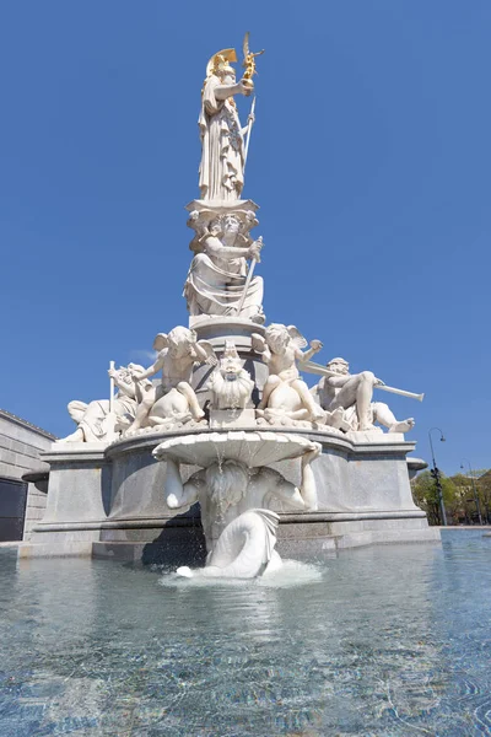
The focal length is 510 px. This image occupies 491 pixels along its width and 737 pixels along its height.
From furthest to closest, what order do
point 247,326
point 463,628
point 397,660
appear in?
point 247,326, point 463,628, point 397,660

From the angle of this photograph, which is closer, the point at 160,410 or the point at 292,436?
the point at 292,436

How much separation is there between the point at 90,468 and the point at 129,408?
1895 mm

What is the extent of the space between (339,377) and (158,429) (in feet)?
14.0

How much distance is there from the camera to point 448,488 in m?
52.7

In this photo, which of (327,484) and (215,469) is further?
(327,484)

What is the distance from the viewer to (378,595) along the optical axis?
12.4 ft

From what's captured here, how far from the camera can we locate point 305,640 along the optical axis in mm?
2559

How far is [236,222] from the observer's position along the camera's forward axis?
1302 centimetres

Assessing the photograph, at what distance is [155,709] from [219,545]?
3.30 meters

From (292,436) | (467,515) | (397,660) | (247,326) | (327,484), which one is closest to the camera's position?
(397,660)

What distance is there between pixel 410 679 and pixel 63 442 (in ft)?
26.9

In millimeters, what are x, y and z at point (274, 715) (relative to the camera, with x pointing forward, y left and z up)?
(1742, -98, -1180)

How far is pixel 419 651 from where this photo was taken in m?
2.36

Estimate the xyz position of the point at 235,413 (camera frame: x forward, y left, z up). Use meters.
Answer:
(7.34, 0.15, -0.64)

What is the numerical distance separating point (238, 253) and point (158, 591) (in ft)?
31.3

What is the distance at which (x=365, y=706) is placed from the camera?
179 cm

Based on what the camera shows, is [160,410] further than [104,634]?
Yes

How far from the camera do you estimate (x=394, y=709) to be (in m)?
1.77

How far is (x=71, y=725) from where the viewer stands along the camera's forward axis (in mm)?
1694

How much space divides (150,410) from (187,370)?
90 cm

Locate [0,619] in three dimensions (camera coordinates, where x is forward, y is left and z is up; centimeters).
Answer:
(332, 159, -163)

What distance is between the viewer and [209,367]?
1016 cm
